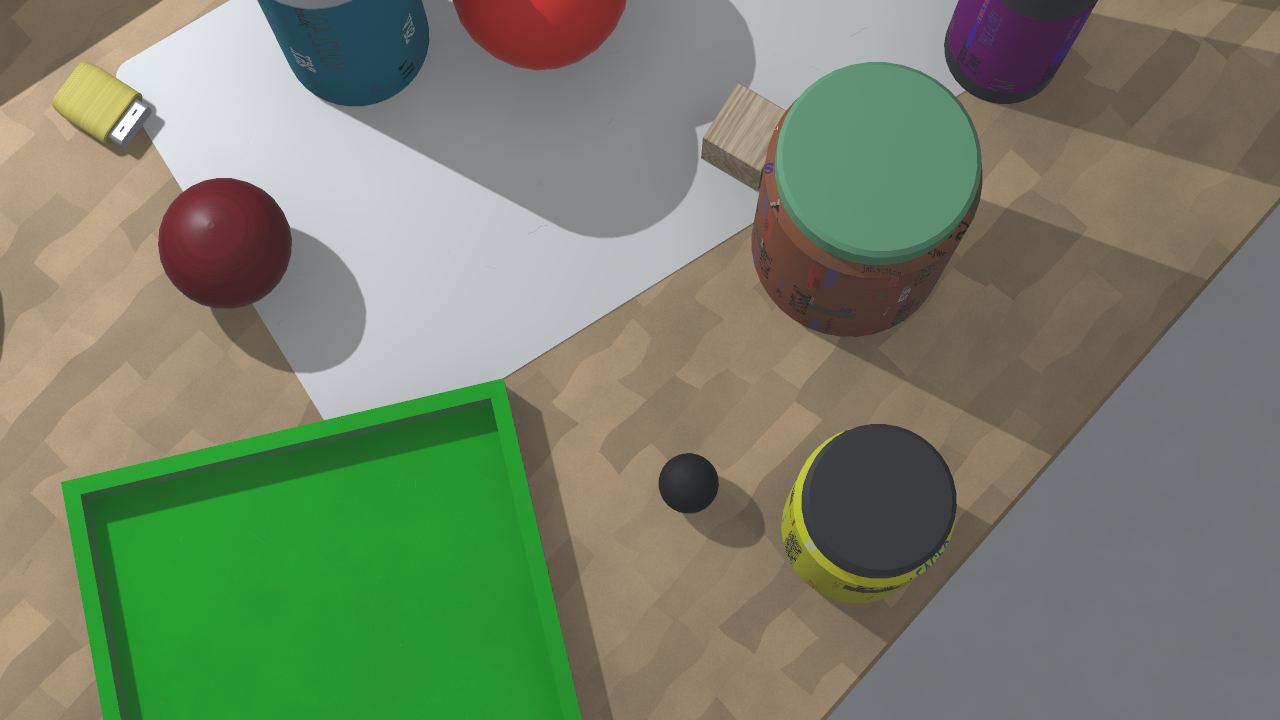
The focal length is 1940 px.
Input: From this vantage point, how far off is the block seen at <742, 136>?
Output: 0.849m
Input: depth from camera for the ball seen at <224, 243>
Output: 0.813m
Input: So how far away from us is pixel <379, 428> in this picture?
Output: 0.845m
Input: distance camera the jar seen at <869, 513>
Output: 0.748m
